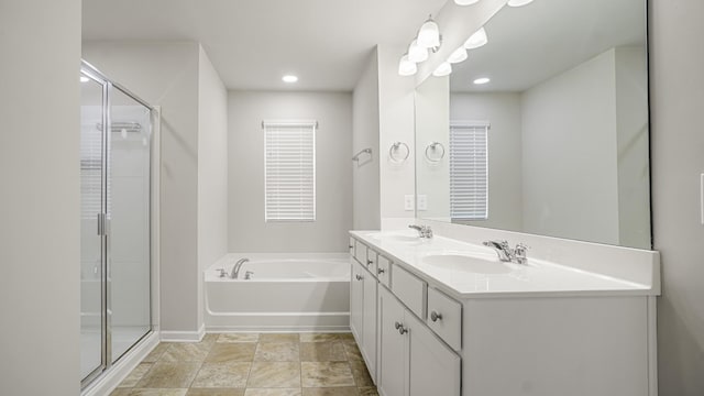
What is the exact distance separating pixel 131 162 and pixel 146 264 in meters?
0.81

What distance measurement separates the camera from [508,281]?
110cm

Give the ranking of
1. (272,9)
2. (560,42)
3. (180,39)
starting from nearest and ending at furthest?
(560,42) → (272,9) → (180,39)

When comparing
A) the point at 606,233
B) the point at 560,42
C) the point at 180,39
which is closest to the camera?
the point at 606,233

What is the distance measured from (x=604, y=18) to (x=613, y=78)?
21cm

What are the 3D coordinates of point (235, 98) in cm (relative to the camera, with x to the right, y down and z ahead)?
(-136, -117, 421)

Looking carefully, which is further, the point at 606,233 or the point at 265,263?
the point at 265,263

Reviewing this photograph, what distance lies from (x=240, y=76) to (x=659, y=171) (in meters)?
3.61

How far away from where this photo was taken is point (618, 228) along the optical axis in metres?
1.13

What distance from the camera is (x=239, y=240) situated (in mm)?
4207

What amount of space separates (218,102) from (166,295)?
1960 mm

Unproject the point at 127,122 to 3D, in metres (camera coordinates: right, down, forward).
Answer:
(-1.63, -0.55, 2.61)

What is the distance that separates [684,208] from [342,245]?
3.54 metres

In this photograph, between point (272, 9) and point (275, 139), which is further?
point (275, 139)

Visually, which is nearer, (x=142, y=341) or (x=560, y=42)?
(x=560, y=42)

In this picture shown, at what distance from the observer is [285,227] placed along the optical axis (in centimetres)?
427

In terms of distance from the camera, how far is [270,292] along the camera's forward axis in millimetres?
3123

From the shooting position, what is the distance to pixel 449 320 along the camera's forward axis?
3.46 feet

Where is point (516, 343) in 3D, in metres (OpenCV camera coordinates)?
(0.44, 0.39, 0.97)

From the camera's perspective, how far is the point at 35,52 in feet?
3.74

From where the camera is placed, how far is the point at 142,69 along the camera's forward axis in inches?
116

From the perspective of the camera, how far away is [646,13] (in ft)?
3.44

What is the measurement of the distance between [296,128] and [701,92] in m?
3.76
